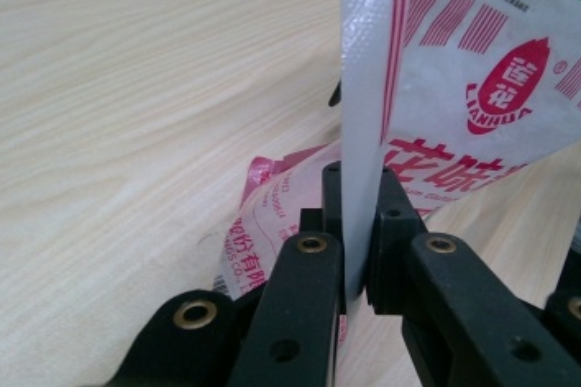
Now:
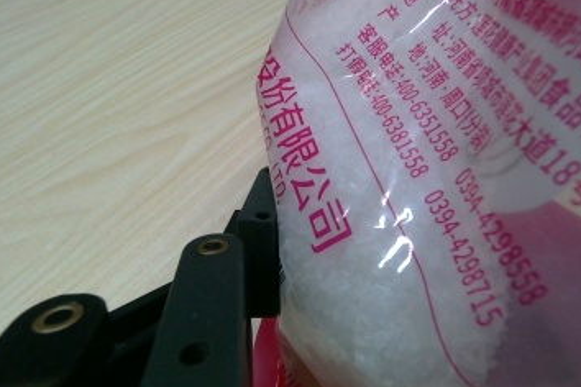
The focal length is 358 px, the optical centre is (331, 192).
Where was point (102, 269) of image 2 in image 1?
[31, 301]
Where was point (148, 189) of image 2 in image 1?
[83, 227]
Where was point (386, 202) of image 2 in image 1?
hidden
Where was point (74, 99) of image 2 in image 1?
[8, 125]
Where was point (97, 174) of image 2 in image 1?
[31, 207]
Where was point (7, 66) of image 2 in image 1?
out of view
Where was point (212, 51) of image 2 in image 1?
[156, 98]
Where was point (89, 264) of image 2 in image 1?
[17, 296]
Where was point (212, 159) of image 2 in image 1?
[147, 205]
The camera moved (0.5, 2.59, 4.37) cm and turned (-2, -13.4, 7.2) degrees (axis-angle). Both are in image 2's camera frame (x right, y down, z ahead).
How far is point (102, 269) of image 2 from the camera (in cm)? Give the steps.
Same point in image 1: (31, 301)
Lens distortion: small
Without the rotation = (31, 301) rotated by (2, 13.4, -7.2) degrees = (166, 300)
Disparity in x = 166 - 102 = 64 px
Pixels from centre = 166 - 331 = -165 px
Depth = (focal length * move right - pixels from centre * move ahead) / disparity = (358 * 0.5 - (-165) * 4.37) / 64 = (179 - (-721.05)) / 64 = 900.05 / 64 = 14.1 cm
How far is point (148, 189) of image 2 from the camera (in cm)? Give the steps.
Same point in image 1: (83, 227)
Lens distortion: small
Without the rotation = (83, 227) rotated by (2, 13.4, -7.2) degrees = (196, 233)
Disparity in x = 196 - 148 = 48 px
Pixels from centre = 196 - 331 = -135 px
Depth = (focal length * move right - pixels from centre * move ahead) / disparity = (358 * 0.5 - (-135) * 4.37) / 48 = (179 - (-589.95)) / 48 = 768.95 / 48 = 16.0 cm
